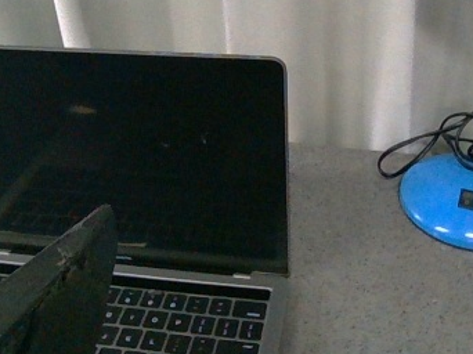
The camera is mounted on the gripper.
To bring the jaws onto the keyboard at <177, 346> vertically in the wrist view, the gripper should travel 0.294 m down.
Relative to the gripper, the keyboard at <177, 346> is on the left.
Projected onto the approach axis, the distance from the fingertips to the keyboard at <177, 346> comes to 0.184 m.
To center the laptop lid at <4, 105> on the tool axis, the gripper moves 0.213 m left and 0.134 m down.
